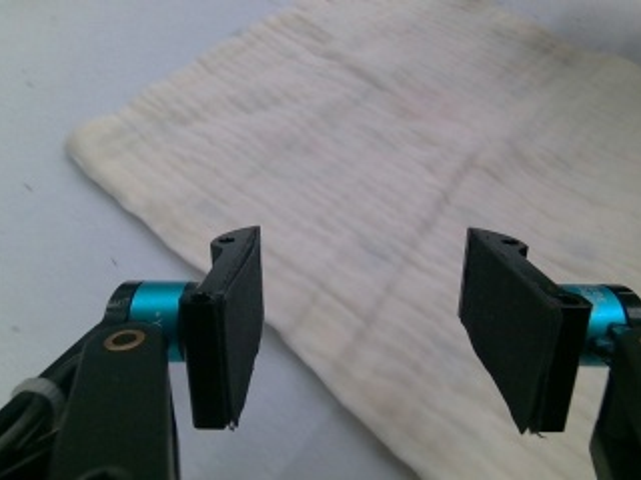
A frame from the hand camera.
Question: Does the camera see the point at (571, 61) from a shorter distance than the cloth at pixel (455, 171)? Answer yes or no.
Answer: No

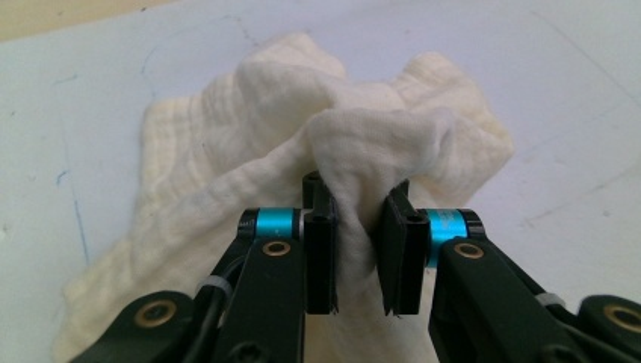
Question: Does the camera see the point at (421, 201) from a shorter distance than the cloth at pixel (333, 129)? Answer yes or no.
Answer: No

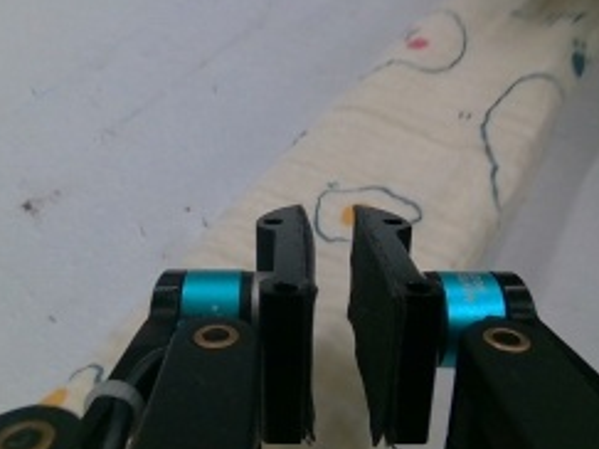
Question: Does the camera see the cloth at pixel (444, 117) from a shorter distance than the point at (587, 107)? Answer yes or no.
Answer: Yes

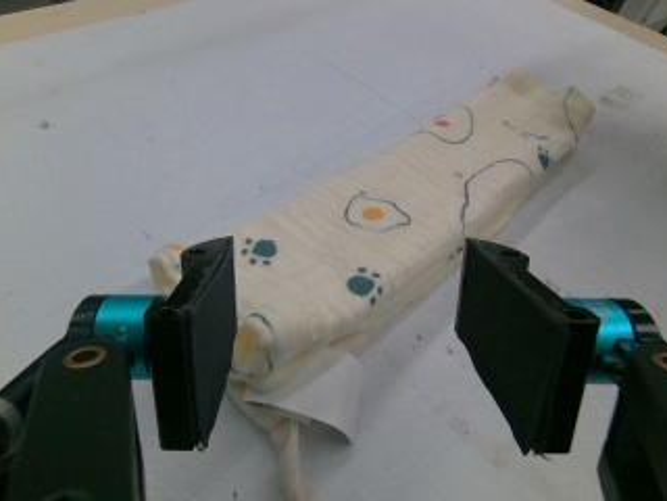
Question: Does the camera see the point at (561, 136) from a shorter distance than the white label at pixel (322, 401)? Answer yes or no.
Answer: No

